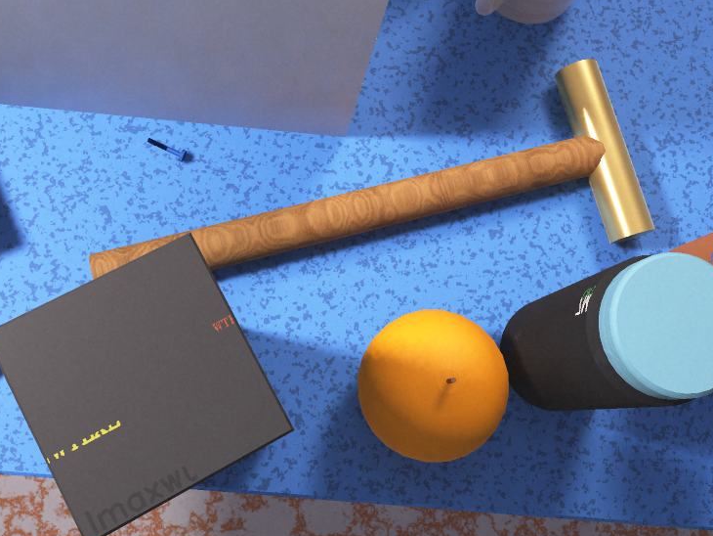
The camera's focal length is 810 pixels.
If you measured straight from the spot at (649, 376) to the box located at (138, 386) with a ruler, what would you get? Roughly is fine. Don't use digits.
twenty centimetres
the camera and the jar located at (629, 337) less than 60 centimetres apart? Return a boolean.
true
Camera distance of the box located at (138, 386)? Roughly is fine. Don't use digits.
twenty-three centimetres
